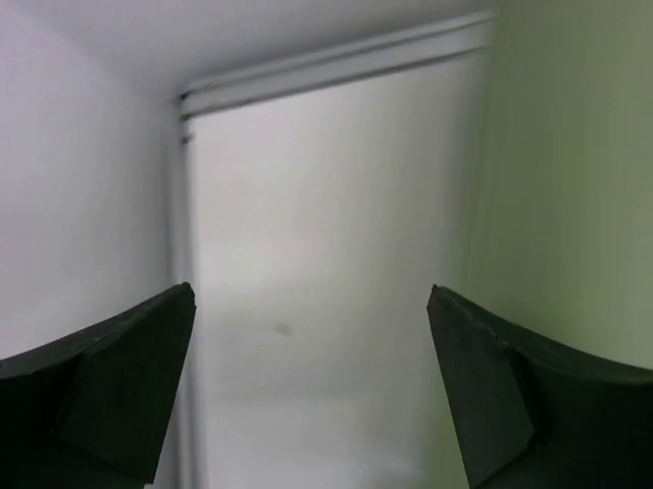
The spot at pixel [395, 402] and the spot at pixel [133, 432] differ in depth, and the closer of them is the spot at pixel [133, 432].
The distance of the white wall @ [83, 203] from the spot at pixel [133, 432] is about 0.38 meters.
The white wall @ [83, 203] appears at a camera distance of 0.41 meters.
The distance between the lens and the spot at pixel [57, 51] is 0.40 meters.
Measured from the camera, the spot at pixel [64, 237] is 0.38 meters away.
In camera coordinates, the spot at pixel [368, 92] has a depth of 0.43 meters.
